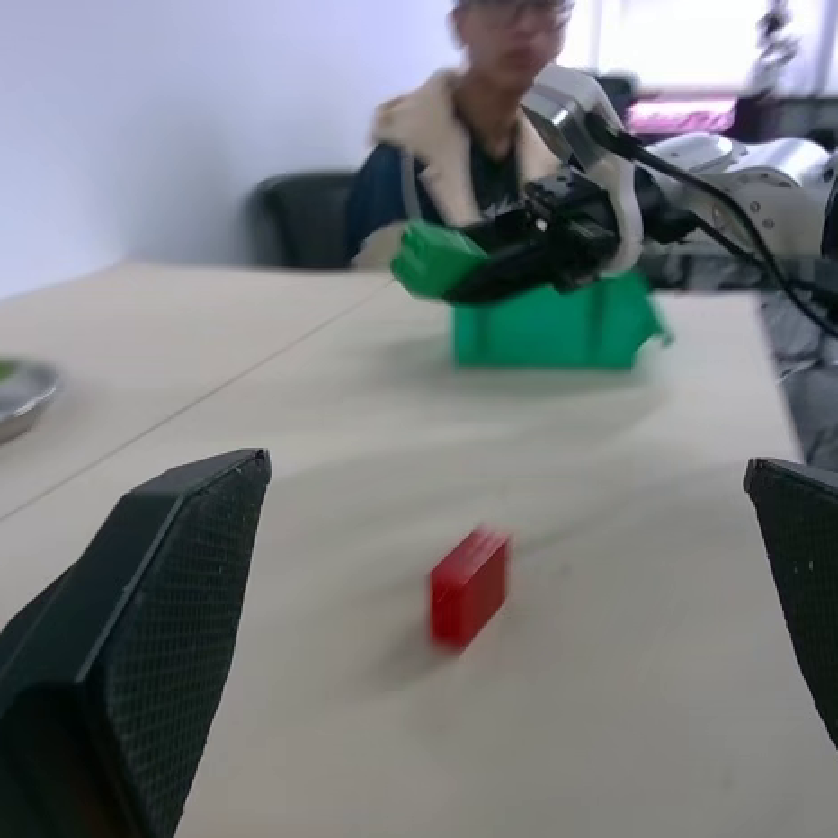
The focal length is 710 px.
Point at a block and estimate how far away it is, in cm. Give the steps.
Pixel: (468, 579)
Edges: (469, 534), (469, 641)
Span in the image = 641 - 534 = 107 px
Real span ≈ 4.3 cm
Distance = focal length * real span / span in the image = 710 * 4.3 / 107 = 28.5 cm
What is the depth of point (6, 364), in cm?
48.4
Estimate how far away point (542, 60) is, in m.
0.921
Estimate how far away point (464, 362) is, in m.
0.568
